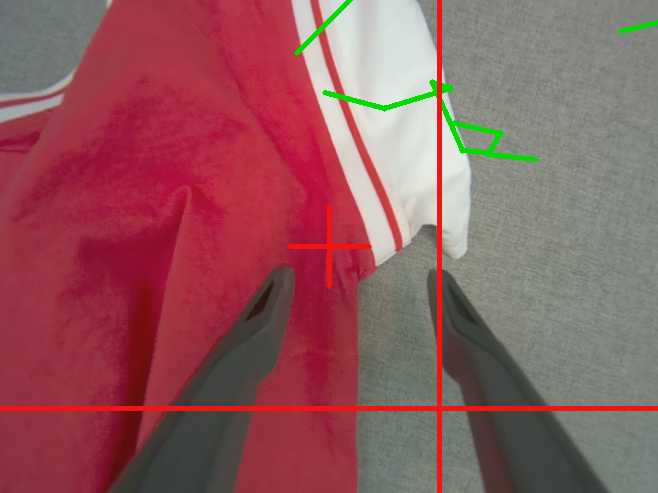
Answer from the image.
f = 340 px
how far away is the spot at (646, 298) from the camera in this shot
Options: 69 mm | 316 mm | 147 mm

147 mm

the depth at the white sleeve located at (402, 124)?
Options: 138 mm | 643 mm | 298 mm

138 mm

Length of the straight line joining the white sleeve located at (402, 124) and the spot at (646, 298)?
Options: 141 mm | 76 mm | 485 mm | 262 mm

141 mm

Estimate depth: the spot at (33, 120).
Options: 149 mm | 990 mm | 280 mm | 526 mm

149 mm

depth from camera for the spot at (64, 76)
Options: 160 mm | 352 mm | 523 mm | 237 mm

160 mm

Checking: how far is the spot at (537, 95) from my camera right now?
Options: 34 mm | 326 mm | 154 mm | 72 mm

154 mm

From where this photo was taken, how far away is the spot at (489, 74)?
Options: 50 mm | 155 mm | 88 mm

155 mm

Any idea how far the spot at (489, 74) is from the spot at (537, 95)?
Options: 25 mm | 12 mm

25 mm

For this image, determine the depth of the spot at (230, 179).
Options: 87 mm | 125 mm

125 mm

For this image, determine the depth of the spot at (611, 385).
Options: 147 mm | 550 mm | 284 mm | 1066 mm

147 mm

